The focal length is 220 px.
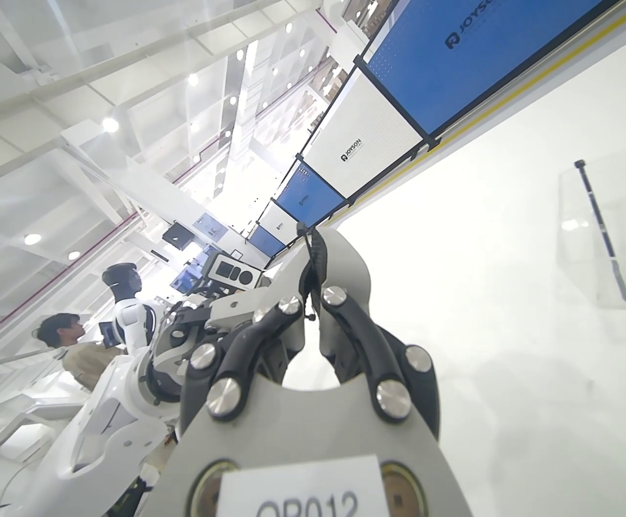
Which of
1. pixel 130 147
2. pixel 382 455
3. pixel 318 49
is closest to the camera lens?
pixel 382 455

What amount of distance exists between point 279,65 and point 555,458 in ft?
21.081

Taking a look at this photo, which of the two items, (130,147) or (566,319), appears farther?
(130,147)

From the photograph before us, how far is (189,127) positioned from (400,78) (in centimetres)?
393.0

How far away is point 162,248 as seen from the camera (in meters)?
4.309

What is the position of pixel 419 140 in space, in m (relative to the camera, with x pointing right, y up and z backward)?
(0.960, 1.057, -2.235)

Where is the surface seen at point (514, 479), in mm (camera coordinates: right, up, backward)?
(103, -129, -118)

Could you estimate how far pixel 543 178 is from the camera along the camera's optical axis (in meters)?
0.225

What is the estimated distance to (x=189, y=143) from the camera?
424.9 cm

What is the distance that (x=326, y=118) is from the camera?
246.0 cm

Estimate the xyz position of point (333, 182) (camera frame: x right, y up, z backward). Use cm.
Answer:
(10.6, 86.2, -314.2)

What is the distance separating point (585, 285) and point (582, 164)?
0.283 ft

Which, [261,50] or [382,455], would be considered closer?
[382,455]

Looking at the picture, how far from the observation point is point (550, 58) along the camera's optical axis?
1.435 metres

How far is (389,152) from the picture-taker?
247.1cm

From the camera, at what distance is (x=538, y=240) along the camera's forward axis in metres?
0.190

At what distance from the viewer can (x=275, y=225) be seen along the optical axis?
452.2 cm

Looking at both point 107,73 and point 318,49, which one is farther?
point 318,49

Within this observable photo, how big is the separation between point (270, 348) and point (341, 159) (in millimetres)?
2943

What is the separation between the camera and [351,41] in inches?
161.45

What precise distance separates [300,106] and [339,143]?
3.450 meters

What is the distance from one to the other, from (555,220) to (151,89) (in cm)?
429.5

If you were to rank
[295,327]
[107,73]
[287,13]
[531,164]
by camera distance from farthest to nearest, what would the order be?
[287,13] → [107,73] → [531,164] → [295,327]
